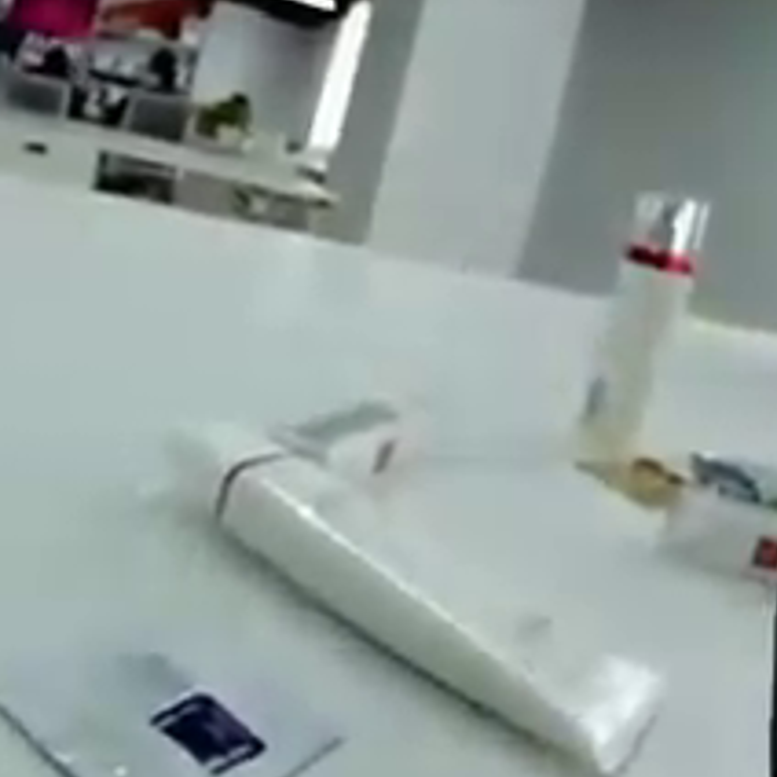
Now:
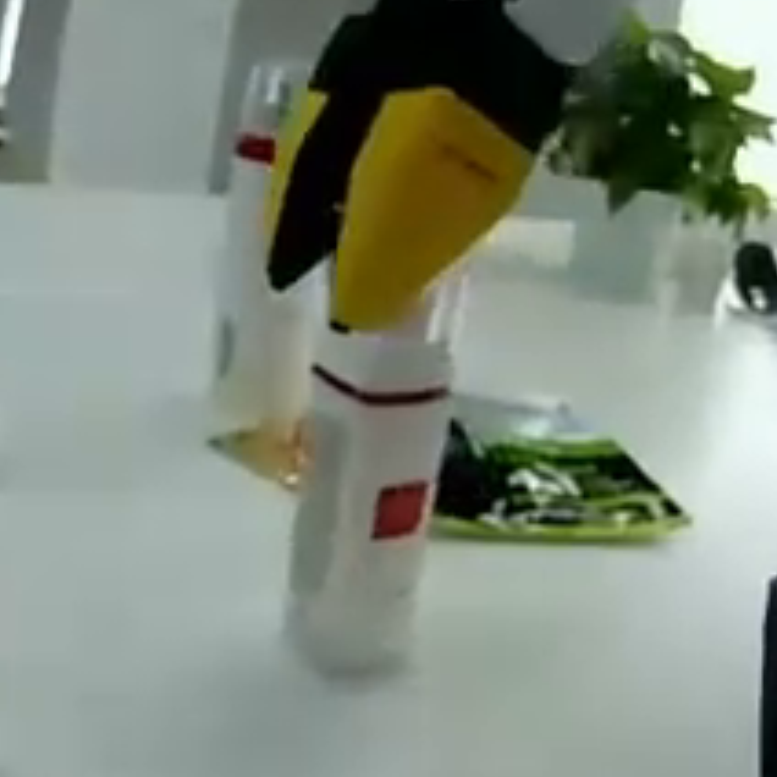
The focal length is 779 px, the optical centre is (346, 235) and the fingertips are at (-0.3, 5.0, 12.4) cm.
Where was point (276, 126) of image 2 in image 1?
[667, 242]
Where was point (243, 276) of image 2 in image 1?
[625, 351]
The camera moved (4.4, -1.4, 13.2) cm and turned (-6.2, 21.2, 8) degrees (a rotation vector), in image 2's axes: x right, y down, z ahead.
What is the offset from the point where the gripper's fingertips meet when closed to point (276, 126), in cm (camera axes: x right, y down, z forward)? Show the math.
Same point in image 1: (667, 242)
Lens distortion: too large to triangulate
Depth by eye ≈ 36.0 cm
Right of the camera = (x - centre x) * depth / focal length = (276 - 346) * 36.0 / 779 = -3.2 cm
Down from the camera = (y - centre y) * depth / focal length = (126 - 235) * 36.0 / 779 = -5.0 cm
From the fingertips = (right, down, depth) - fingertips = (-3.2, -5.0, 36.0) - (-0.3, 5.0, 12.4) = (-2.9, -10.0, 23.6) cm
Between the fingers? no
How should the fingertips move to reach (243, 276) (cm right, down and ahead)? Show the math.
Same point in image 1: (625, 351)
Lens distortion: too large to triangulate
Depth by eye ≈ 35.7 cm
Right of the camera = (x - centre x) * depth / focal length = (243 - 346) * 35.7 / 779 = -4.7 cm
Down from the camera = (y - centre y) * depth / focal length = (276 - 235) * 35.7 / 779 = 1.9 cm
From the fingertips = (right, down, depth) - fingertips = (-4.7, 1.9, 35.7) - (-0.3, 5.0, 12.4) = (-4.4, -3.1, 23.3) cm
Between the fingers? no
